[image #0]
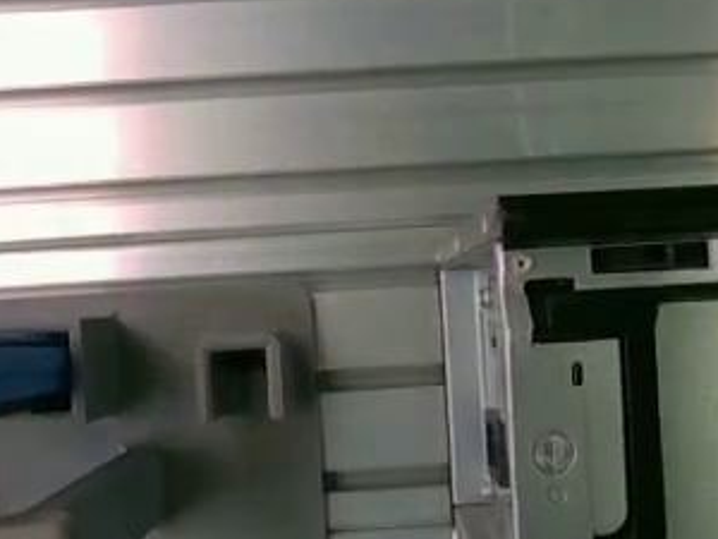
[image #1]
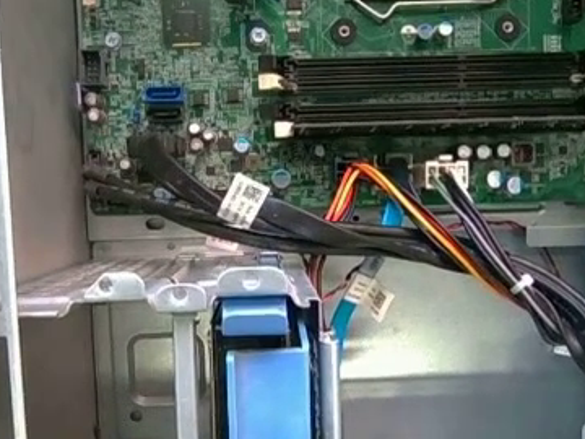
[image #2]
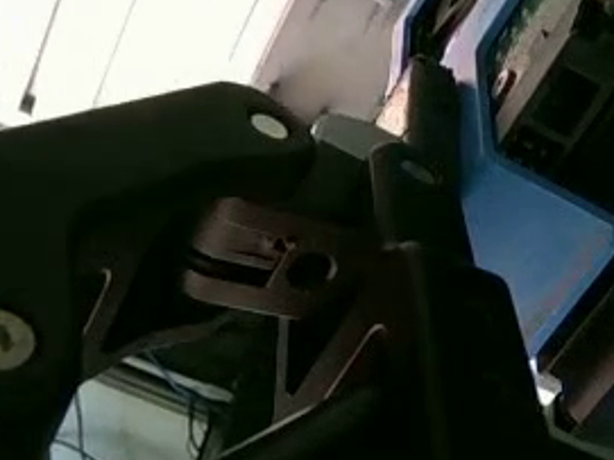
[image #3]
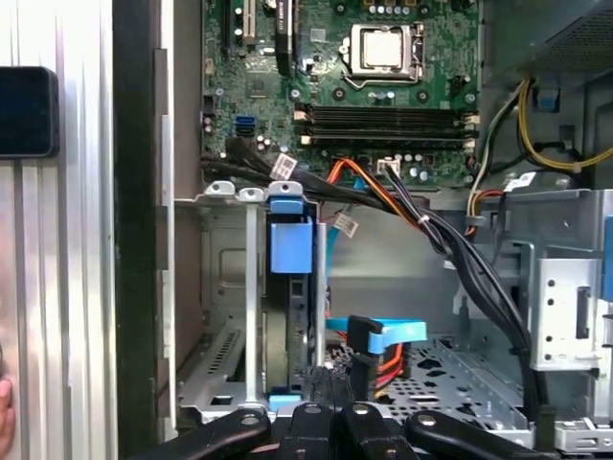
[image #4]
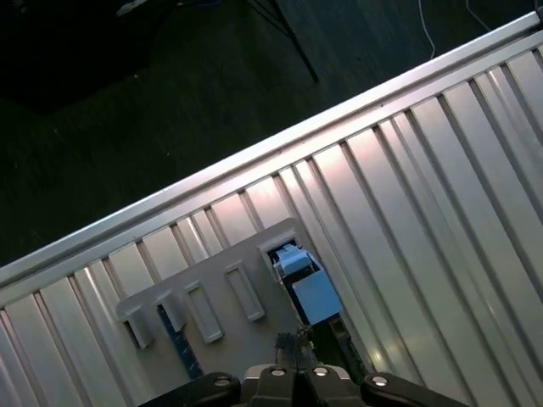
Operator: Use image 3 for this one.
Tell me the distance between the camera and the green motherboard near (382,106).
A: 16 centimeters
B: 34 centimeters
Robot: B
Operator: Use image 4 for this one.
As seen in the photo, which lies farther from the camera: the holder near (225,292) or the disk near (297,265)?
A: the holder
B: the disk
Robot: A
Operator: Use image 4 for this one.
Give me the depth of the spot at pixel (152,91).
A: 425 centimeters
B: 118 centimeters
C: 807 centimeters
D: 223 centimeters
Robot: B
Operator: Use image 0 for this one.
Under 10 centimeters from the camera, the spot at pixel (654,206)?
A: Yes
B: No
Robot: B
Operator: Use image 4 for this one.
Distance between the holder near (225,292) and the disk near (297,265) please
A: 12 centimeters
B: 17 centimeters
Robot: B
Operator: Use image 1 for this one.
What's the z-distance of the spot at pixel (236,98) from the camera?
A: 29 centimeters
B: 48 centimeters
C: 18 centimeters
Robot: A
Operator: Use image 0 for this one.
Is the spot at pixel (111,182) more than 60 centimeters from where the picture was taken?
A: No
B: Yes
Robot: A
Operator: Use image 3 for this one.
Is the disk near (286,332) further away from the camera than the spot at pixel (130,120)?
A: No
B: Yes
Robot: B
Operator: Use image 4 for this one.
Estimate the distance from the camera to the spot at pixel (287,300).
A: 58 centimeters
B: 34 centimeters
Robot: B
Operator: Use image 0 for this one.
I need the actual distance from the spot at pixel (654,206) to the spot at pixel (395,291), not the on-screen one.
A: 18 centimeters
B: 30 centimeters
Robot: A
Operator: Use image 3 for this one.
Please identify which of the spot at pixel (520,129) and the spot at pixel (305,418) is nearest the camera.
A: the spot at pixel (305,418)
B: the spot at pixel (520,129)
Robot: A
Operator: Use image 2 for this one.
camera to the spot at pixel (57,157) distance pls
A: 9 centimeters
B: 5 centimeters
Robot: A
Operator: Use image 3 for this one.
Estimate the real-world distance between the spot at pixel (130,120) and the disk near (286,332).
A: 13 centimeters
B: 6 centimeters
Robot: A
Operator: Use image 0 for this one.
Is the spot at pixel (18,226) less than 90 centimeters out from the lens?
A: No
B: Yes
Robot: B
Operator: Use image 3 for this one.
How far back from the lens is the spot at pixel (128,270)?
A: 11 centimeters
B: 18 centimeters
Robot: B
